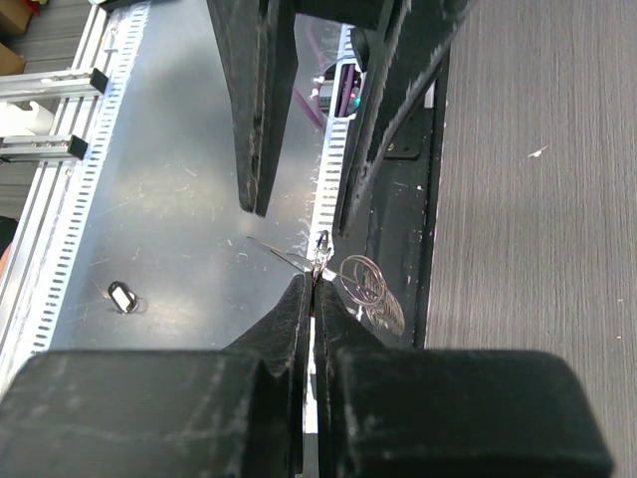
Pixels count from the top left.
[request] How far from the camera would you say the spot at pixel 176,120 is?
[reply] 549 millimetres
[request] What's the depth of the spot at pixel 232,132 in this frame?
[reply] 520 millimetres
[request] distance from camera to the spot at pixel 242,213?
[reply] 483 millimetres
